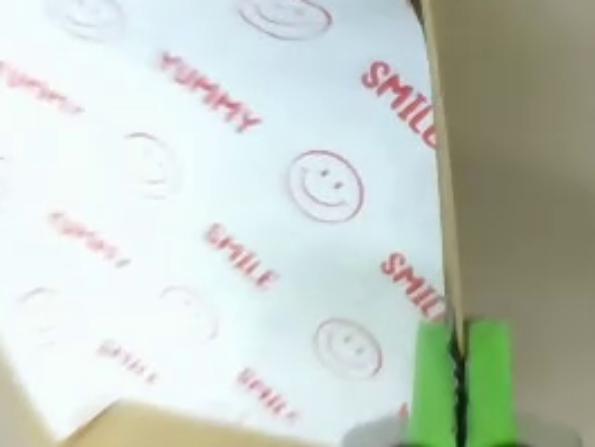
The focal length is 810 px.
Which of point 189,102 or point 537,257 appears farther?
point 537,257

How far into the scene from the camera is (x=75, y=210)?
0.682ft

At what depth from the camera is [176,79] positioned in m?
0.172

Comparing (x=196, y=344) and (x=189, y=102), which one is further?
(x=196, y=344)

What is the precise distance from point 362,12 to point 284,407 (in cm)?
10.8

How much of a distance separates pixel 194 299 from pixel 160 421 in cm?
5.0

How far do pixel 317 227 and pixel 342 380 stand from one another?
4.3cm

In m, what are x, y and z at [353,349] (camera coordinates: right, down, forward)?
(0.013, 0.030, 0.189)

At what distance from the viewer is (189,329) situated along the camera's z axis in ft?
0.686

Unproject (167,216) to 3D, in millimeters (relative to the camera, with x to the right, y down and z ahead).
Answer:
(-31, -1, 193)

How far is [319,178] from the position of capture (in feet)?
0.554

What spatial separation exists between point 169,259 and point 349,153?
6.1 cm

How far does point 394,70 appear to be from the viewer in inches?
5.88

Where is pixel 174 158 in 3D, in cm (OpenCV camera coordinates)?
(-2.8, -1.4, 18.3)

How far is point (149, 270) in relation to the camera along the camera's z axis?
0.206 metres

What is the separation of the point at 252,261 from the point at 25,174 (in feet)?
0.230

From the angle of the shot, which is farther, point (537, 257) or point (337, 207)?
point (537, 257)

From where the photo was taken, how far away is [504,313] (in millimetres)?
223

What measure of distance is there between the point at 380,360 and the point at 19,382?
16.2cm

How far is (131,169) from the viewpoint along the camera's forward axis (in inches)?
7.51

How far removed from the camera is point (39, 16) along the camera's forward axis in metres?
0.181
